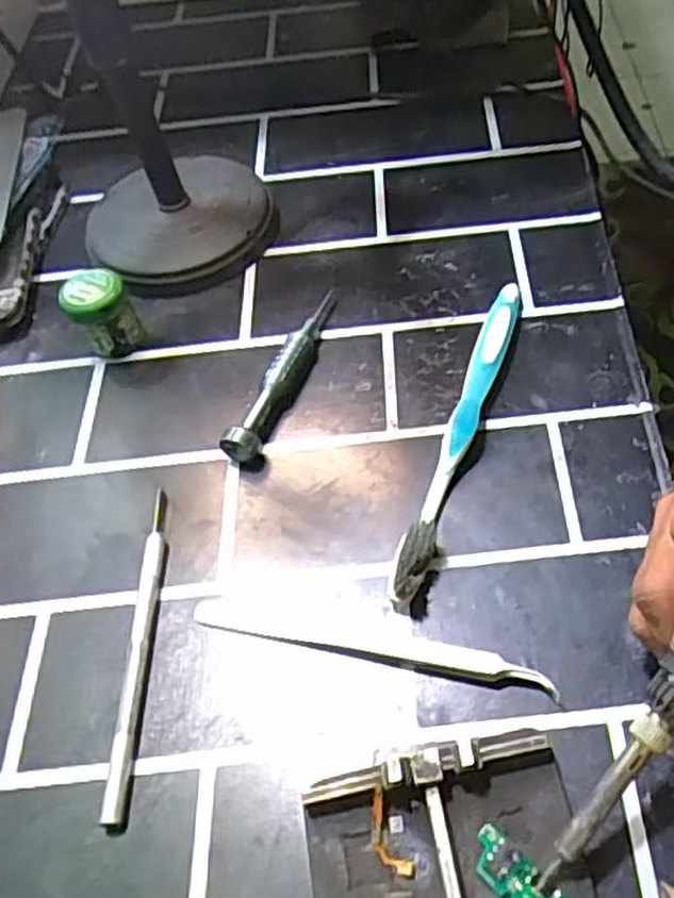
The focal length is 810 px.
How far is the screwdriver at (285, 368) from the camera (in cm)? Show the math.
Edges: (337, 299), (229, 459)
Actual span across the line of sight ≈ 9.6 cm
Span in the image = √((337 - 229)² + (459 - 299)²) = 193 px
Distance from the camera = focal length × actual span / span in the image = 810 × 9.6 / 193 = 40.3 cm
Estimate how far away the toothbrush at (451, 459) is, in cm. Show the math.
Edges: (517, 284), (395, 610)
Actual span across the line of sight ≈ 16.1 cm
Span in the image = √((517 - 395)² + (610 - 284)²) = 348 px
Distance from the camera = focal length × actual span / span in the image = 810 × 16.1 / 348 = 37.5 cm
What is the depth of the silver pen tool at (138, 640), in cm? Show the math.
Edges: (165, 494), (110, 833)
Actual span across the line of sight ≈ 13.9 cm
Span in the image = √((165 - 110)² + (833 - 494)²) = 343 px
Distance from the camera = focal length × actual span / span in the image = 810 × 13.9 / 343 = 32.8 cm
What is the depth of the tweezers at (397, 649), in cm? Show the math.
Edges: (197, 604), (548, 678)
Actual span across the line of sight ≈ 14.1 cm
Span in the image = √((548 - 197)² + (678 - 604)²) = 359 px
Distance from the camera = focal length × actual span / span in the image = 810 × 14.1 / 359 = 31.8 cm
